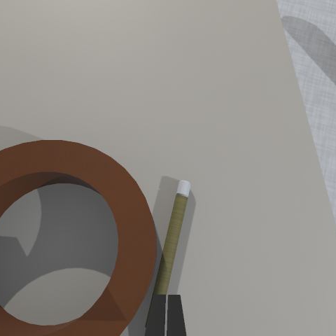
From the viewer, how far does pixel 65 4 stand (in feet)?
0.709

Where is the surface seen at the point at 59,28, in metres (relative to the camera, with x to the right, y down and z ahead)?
(-0.077, -0.100, 0.210)

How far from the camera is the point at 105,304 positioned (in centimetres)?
13.3

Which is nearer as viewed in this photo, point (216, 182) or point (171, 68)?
point (216, 182)

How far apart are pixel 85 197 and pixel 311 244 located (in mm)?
136

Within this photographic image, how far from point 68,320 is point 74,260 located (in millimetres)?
30

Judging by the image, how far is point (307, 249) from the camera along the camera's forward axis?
0.163m

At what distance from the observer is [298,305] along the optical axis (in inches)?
6.06

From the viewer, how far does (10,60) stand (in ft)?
0.660

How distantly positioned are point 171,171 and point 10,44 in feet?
0.474

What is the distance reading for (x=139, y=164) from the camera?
0.179 meters

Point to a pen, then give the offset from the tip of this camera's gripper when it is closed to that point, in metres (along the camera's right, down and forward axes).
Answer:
(171, 241), offset (0.002, -0.021, 0.040)

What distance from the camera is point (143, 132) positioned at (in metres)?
0.185

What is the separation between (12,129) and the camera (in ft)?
0.609

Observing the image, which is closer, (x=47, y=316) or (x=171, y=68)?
(x=47, y=316)

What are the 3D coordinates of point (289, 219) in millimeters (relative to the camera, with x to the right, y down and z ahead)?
(73, 31, 168)

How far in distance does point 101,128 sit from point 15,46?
0.089 meters
